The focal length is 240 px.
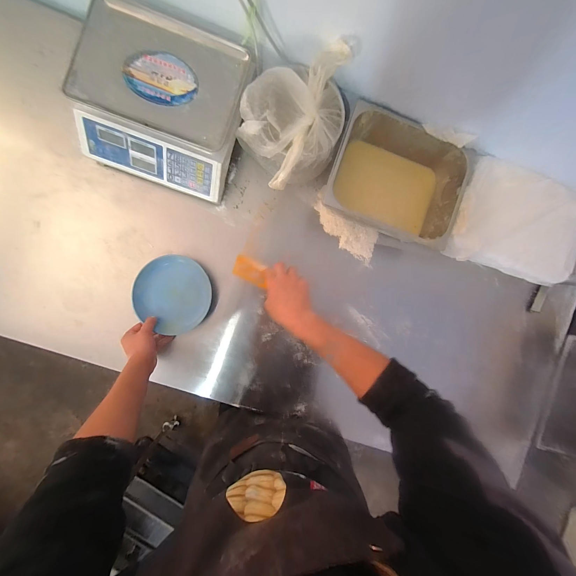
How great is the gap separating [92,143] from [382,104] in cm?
68.6

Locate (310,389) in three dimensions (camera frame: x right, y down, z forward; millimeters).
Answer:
(63, 284, 678)

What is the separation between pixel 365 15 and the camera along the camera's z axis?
49.5 cm

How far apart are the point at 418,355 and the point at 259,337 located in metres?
0.467

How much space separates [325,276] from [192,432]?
4.368 ft

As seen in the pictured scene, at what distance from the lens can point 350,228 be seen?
656 millimetres

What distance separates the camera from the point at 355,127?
61.4cm

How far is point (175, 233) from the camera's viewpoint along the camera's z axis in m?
0.629

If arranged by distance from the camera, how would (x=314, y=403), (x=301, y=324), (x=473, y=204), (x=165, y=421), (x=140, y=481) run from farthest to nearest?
1. (x=165, y=421)
2. (x=140, y=481)
3. (x=314, y=403)
4. (x=473, y=204)
5. (x=301, y=324)

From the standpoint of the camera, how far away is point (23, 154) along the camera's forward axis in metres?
0.613

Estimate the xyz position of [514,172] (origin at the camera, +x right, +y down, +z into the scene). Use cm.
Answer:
(55.3, -28.1, 59.2)

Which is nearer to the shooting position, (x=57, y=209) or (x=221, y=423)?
(x=57, y=209)

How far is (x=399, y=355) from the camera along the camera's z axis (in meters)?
0.690

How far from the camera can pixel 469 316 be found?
0.757 metres

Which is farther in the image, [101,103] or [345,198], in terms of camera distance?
[345,198]

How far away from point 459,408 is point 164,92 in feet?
3.826

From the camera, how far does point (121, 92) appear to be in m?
0.504

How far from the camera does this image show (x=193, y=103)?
1.719 feet

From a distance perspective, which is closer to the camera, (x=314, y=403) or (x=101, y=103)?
(x=101, y=103)

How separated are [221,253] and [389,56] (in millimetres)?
576

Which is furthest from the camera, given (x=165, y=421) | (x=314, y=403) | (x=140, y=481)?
(x=165, y=421)

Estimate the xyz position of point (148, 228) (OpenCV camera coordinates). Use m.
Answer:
(-0.360, -0.153, 0.625)

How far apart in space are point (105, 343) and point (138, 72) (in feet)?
2.075
